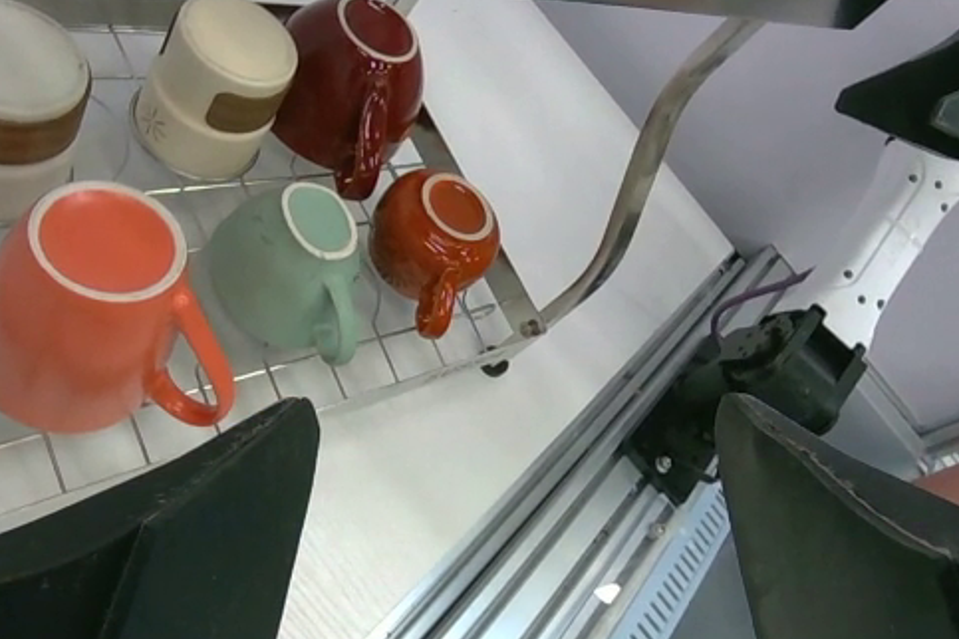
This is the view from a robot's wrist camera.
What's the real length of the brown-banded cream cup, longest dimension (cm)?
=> around 10.6 centimeters
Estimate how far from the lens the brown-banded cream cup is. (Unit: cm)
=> around 40.3 centimeters
